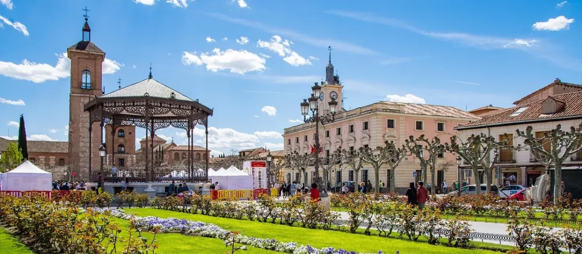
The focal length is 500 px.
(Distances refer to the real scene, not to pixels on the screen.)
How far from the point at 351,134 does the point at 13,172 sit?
1249 inches

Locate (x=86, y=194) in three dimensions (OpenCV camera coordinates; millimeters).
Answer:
(-7903, 2600, 19125)

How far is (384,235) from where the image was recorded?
38.9 feet

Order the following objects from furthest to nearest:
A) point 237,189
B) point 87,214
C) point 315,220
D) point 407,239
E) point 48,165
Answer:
point 48,165 → point 237,189 → point 315,220 → point 407,239 → point 87,214

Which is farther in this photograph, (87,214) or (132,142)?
(132,142)

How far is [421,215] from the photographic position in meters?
11.1

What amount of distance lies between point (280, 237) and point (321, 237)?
3.08ft

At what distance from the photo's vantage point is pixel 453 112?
162ft

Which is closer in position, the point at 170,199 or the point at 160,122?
the point at 170,199

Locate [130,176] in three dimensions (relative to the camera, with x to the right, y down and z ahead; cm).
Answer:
(-790, 246, 2444)

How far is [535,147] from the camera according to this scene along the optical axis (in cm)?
2120

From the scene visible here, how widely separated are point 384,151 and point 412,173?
12.3 m

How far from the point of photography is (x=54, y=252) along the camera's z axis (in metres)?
8.61

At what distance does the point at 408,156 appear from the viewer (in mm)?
45094

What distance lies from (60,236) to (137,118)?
71.2 ft

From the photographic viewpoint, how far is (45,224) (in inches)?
356

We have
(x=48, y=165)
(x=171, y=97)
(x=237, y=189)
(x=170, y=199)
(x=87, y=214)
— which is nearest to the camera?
(x=87, y=214)

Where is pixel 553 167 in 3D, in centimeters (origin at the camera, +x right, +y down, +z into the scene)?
(1364, 212, 2580)

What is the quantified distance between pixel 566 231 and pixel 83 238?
800 cm

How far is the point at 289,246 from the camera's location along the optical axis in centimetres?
909

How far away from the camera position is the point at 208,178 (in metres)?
29.7

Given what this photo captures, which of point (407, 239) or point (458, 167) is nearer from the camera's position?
point (407, 239)

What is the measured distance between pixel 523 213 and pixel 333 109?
782 centimetres
